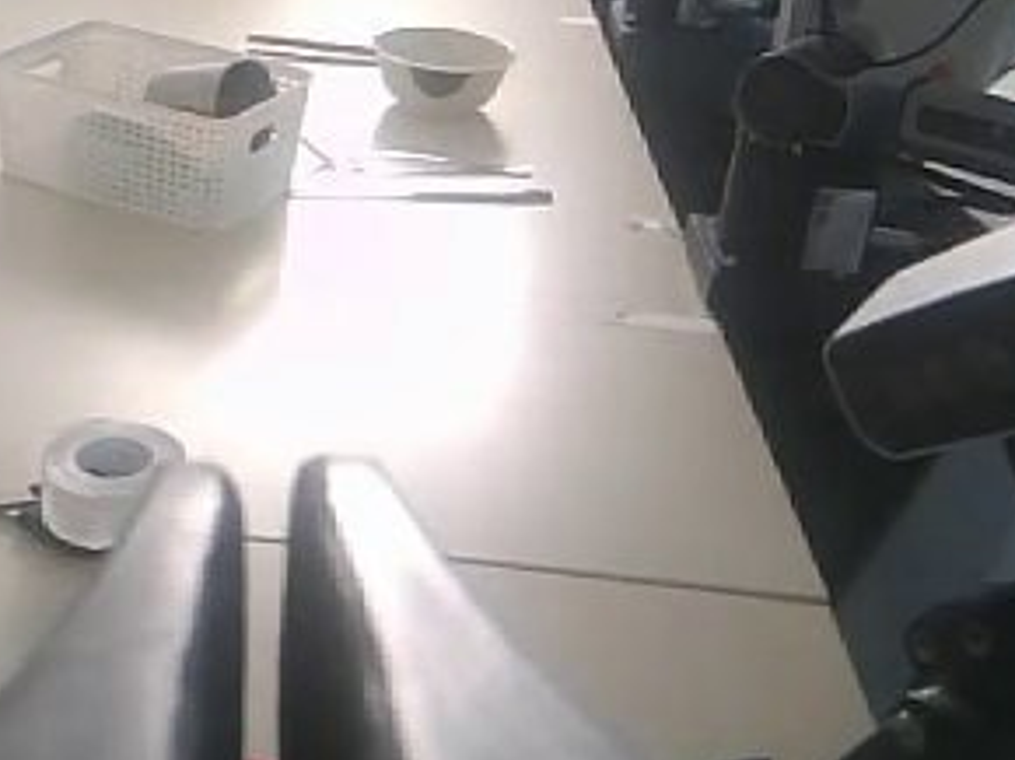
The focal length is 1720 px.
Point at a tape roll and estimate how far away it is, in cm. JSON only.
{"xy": [96, 471], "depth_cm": 77.2}
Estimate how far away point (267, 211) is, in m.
1.097
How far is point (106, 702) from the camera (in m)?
0.082
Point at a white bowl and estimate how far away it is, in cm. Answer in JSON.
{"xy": [446, 75], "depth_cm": 127.4}
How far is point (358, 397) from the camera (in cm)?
89.2
